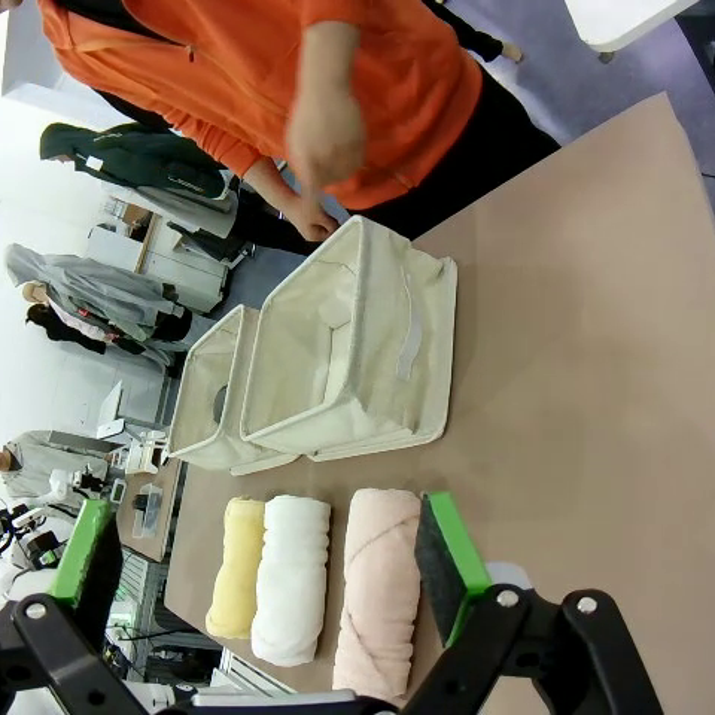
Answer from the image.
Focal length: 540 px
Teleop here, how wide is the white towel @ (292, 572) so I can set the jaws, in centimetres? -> Around 8 centimetres.
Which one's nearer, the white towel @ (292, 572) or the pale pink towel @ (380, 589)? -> The pale pink towel.
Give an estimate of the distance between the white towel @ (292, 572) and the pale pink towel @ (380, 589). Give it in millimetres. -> Around 165 millimetres.
